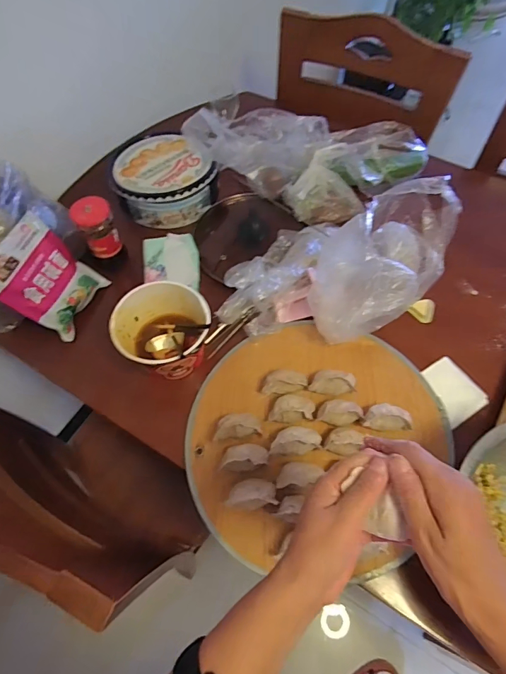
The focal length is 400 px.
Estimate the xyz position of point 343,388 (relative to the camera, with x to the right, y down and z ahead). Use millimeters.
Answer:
(144, 81, 634)

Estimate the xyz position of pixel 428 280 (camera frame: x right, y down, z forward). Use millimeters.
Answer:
(311, -101, 708)

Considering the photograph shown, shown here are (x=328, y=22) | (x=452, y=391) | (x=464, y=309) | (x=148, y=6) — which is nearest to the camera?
(x=452, y=391)

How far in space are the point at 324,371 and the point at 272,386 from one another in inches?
3.48

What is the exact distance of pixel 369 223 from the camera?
616mm

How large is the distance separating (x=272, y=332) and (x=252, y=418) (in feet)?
0.547

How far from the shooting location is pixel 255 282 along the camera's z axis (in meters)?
0.667

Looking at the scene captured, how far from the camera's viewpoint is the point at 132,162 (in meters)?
0.829

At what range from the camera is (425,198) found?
709mm

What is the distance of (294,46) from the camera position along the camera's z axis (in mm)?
983

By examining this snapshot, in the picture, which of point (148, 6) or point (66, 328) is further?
point (148, 6)

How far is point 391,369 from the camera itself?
2.197ft

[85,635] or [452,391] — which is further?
[85,635]

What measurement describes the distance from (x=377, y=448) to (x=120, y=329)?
446 mm

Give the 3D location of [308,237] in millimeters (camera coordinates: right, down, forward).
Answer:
(105, -189, 757)

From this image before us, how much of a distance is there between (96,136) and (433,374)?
0.973m

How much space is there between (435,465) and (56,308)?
2.070 ft

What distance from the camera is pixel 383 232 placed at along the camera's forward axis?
2.220 ft

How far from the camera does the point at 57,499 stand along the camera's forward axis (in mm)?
625

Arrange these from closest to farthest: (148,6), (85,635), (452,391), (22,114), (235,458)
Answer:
(235,458) → (452,391) → (22,114) → (148,6) → (85,635)

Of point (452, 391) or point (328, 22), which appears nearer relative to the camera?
point (452, 391)

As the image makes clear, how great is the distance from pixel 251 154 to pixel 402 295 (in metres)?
0.389

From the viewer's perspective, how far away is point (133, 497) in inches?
34.44
